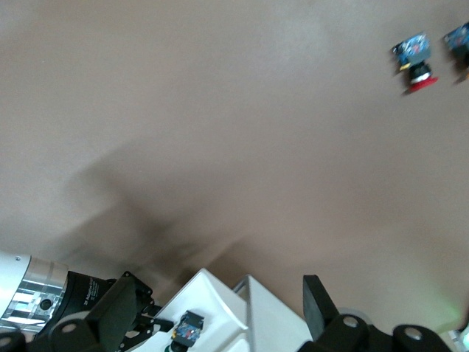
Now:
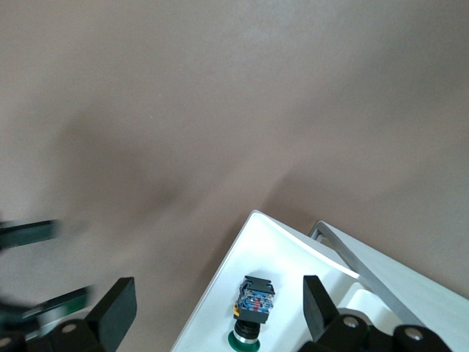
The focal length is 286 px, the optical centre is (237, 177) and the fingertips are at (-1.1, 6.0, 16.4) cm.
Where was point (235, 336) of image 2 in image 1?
[169, 350]
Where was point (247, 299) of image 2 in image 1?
[183, 328]
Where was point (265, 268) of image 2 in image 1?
[202, 308]
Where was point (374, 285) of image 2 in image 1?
[251, 336]
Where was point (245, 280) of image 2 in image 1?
[185, 314]
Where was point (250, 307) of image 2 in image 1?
[183, 334]
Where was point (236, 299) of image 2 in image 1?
[176, 325]
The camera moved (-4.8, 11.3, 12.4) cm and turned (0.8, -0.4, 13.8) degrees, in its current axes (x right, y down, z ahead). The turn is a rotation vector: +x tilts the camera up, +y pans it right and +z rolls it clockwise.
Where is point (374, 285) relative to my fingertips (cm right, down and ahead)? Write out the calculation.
Match in image 1: (251, 336)
Lens distortion: small
Corrected for the turn = (251, 336) rotated by (-0.8, 0.4, -13.8) degrees = (291, 333)
Disparity in x = 291 - 374 = -83 px
Pixels from centre = 291 - 237 = 54 px
Depth = (focal length * move right - pixels from centre * move ahead) / disparity = (286 * (-4.8) - 54 * 12.4) / (-83) = (-1372.8 - 669.6) / (-83) = -2042.4 / (-83) = 24.6 cm
Right of the camera ~ 11.9 cm
Down from the camera ~ 9.4 cm
Offset = (right, down, depth) - fingertips = (11.9, 9.4, 24.6) - (-1.1, 6.0, 16.4) = (13.0, 3.4, 8.2) cm
Between the fingers? no
